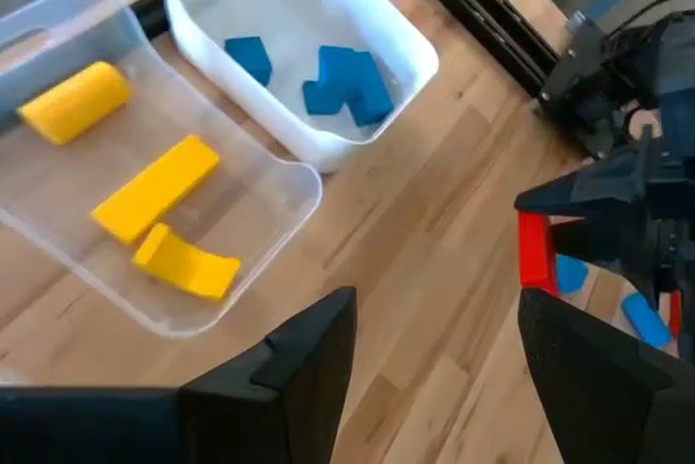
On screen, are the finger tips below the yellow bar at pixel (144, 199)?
yes

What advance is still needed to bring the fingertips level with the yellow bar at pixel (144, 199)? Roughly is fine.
roughly 18 centimeters

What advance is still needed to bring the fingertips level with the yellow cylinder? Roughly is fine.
roughly 19 centimeters

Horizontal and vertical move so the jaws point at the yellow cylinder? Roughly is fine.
23 centimeters to the left, 4 centimeters up

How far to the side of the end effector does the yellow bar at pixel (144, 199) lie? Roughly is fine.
19 centimeters to the left

